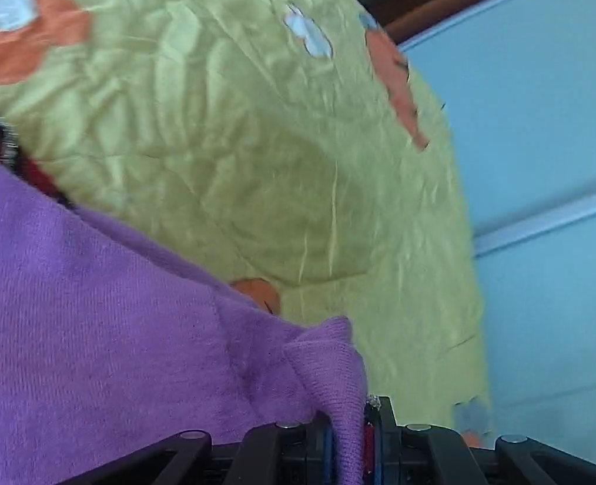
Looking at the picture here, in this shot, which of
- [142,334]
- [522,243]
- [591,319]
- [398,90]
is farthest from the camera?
[522,243]

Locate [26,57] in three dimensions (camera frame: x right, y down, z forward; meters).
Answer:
(-0.129, -0.090, 0.164)

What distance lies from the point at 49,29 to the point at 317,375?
8.11 inches

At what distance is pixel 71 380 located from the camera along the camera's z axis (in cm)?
13.5

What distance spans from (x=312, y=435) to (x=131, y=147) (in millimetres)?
156

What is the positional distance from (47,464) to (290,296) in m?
0.154

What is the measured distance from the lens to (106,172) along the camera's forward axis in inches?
7.15

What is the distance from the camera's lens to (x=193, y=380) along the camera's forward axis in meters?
0.169

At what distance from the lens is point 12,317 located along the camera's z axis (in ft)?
0.418

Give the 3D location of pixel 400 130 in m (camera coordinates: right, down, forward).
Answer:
(0.102, -0.117, 0.436)

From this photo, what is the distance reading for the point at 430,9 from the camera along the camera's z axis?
3.764 feet

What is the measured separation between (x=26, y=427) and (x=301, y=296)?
16.3 centimetres

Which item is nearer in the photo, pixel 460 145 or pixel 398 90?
pixel 398 90

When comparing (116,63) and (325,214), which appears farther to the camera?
(325,214)

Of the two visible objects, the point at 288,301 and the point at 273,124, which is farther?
the point at 273,124

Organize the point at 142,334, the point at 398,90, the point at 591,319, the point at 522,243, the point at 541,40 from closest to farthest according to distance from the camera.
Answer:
the point at 142,334
the point at 398,90
the point at 591,319
the point at 522,243
the point at 541,40

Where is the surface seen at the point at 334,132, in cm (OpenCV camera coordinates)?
(2.6, -8.6, 33.4)

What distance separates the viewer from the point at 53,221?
5.93 inches

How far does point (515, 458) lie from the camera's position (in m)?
0.073

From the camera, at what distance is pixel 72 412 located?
13.0 cm

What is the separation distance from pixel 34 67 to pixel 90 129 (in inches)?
1.75

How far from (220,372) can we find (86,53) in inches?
6.67

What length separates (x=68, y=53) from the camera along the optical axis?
0.182 meters
